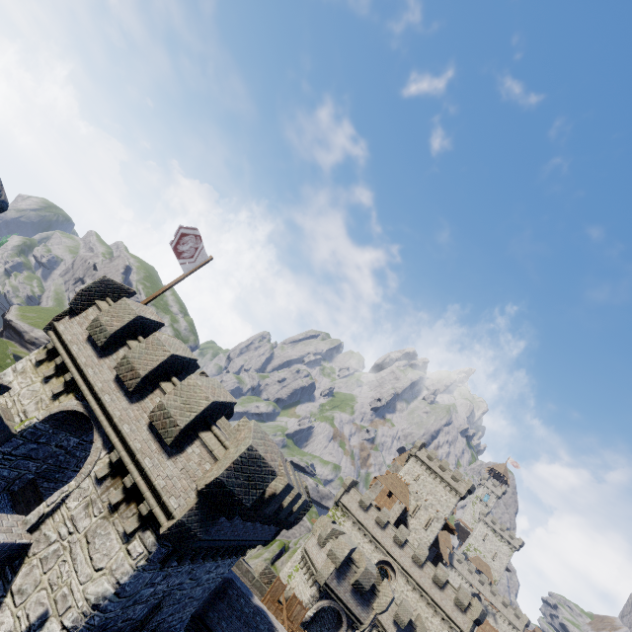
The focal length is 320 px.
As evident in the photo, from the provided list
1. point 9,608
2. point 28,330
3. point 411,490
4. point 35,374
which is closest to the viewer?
point 9,608

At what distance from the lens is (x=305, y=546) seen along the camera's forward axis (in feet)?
100.0

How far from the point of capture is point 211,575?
13922 millimetres

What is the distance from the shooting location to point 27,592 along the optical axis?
8.30 m

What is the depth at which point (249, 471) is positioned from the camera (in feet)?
29.3

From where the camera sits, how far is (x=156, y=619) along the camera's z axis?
11641 millimetres

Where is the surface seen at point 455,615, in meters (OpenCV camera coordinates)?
(16.79, 36.01, 37.97)

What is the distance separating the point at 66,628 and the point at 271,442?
21.1ft

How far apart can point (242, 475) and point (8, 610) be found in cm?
667

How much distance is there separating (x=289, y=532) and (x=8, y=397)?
3113 inches

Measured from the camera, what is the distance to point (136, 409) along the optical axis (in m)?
10.5

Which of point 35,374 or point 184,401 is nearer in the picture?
point 184,401

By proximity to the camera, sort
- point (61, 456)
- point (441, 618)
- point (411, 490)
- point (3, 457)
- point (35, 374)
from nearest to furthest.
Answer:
point (3, 457), point (35, 374), point (61, 456), point (441, 618), point (411, 490)

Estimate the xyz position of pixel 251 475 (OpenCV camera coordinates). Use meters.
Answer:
(-1.83, 4.52, 8.95)

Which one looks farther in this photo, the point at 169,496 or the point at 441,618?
the point at 441,618

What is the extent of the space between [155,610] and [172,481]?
5665 millimetres

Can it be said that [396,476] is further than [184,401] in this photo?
Yes

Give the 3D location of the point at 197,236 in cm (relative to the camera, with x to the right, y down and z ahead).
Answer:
(-533, -359, 1427)

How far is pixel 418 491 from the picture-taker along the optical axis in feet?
186

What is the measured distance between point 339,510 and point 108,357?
44.4 meters

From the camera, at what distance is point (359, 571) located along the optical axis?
86.3 ft

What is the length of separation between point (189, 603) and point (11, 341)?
2967 inches

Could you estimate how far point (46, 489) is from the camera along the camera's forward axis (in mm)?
14969
